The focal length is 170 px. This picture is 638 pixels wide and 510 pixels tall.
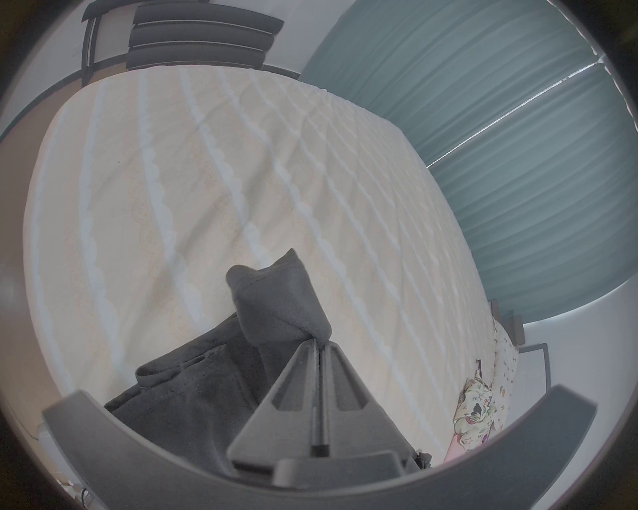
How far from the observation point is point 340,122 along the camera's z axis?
0.405 metres

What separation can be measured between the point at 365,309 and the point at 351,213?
0.147 meters

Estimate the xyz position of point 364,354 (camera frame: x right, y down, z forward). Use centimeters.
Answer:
(5.9, 12.9, 20.0)

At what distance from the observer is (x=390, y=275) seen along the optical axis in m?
0.279

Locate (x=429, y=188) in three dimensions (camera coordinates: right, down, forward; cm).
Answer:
(52.1, -31.1, 69.3)

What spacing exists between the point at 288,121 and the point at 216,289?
0.316m

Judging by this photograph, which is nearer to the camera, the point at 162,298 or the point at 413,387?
the point at 162,298

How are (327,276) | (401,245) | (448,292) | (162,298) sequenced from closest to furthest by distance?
(162,298), (327,276), (401,245), (448,292)

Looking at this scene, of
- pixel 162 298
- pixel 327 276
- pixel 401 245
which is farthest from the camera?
pixel 401 245

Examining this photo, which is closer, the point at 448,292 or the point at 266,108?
the point at 266,108

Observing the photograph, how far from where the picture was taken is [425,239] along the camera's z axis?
42.3 centimetres

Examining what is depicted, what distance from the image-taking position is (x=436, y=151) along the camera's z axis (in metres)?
1.038

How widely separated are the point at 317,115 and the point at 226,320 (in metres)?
0.455

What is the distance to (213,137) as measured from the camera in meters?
0.178

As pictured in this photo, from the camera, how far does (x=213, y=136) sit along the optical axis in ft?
0.585

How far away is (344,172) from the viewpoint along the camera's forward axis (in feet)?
1.000

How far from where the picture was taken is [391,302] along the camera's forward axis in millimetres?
259

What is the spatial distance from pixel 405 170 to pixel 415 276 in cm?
43.8

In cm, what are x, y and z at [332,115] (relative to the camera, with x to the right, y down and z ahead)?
(3.8, -38.5, 39.4)

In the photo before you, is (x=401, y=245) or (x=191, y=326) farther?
(x=401, y=245)

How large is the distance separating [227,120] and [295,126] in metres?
0.129

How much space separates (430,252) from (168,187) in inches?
21.00

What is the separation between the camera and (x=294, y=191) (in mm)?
220
